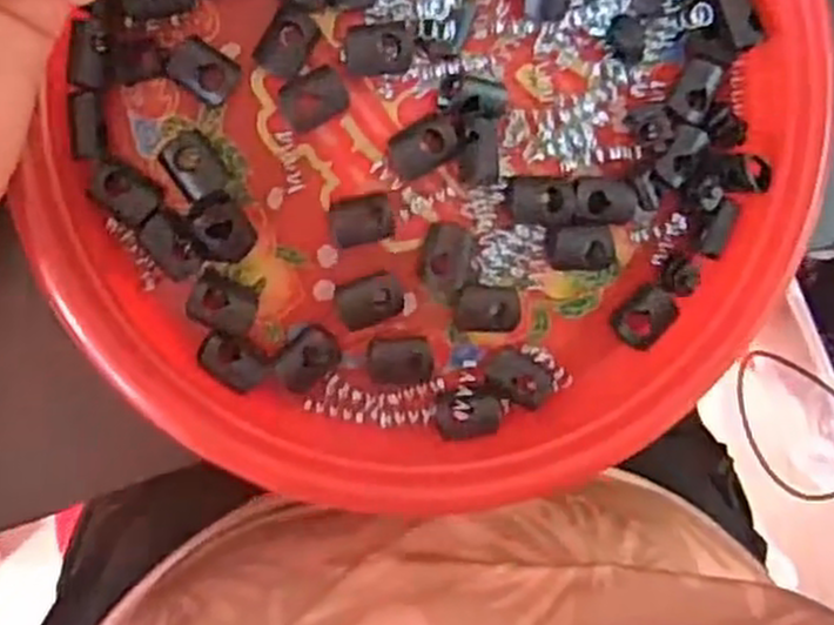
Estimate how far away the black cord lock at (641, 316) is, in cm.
29.6
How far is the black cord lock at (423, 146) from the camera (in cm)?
28.2
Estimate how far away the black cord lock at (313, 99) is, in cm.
27.8
